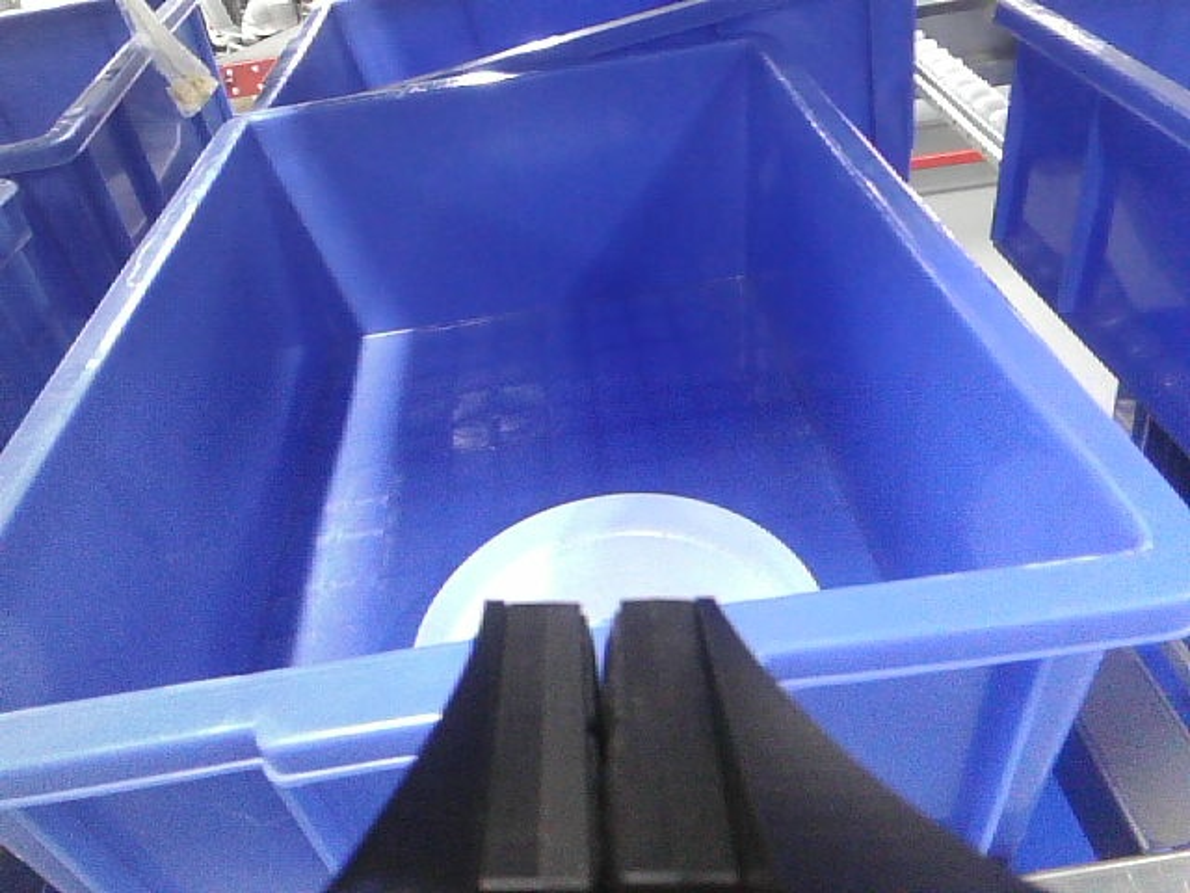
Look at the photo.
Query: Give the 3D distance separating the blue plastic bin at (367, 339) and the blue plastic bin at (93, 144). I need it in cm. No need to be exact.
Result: 23 centimeters.
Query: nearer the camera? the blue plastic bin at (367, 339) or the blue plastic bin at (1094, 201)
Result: The blue plastic bin at (1094, 201).
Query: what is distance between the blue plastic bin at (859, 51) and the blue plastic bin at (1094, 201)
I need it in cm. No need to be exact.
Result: 19 centimeters.
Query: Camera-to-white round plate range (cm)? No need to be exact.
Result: 43 centimeters.
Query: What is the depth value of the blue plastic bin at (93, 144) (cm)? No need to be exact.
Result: 65 centimeters.
